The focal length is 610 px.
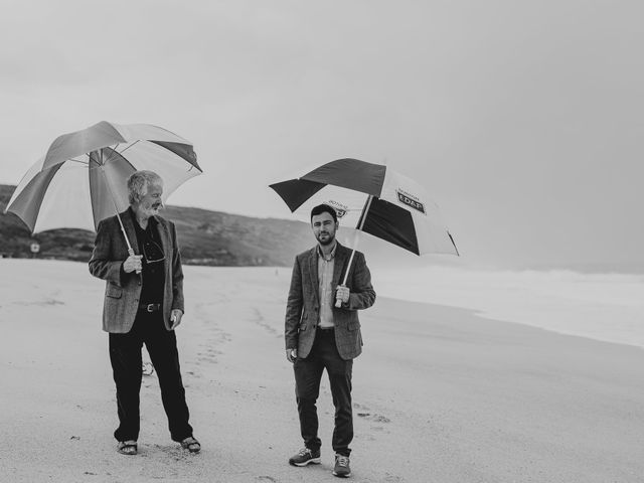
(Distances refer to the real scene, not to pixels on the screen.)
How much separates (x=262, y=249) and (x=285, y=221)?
2883 millimetres

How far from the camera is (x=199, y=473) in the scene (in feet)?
10.4

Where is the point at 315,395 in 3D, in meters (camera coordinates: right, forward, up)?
(-0.04, 3.63, -0.92)

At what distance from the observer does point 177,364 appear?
361cm

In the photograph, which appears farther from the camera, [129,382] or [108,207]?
[108,207]

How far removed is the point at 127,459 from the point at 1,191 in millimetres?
15594

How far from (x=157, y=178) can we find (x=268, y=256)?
2009 cm

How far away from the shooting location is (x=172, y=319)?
11.6 ft

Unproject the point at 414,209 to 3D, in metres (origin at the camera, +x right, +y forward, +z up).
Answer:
(0.57, 3.75, 0.19)

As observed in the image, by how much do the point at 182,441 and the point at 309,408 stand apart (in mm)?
752

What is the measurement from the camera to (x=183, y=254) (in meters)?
19.9

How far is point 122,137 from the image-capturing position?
134 inches

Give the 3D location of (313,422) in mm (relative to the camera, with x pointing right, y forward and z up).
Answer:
(-50, 3600, -1066)

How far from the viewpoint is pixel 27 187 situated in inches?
154

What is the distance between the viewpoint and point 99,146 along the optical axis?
330cm

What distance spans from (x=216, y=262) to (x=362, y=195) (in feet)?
55.4

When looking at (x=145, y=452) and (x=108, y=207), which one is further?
(x=108, y=207)

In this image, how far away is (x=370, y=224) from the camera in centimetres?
399

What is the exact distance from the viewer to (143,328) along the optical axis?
3.51 meters

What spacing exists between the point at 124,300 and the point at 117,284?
0.10 m

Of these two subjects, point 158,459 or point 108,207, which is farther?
point 108,207
